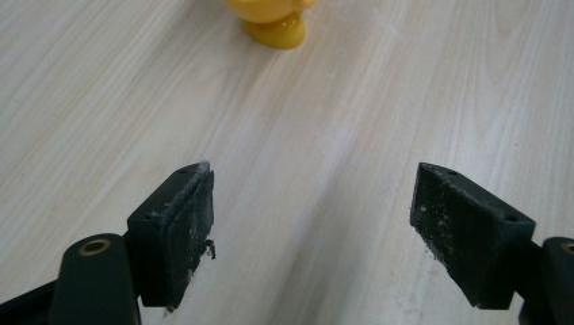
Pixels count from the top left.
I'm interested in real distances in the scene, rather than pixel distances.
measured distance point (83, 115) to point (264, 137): 124 millimeters
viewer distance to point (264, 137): 183 millimeters
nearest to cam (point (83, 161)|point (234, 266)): point (234, 266)
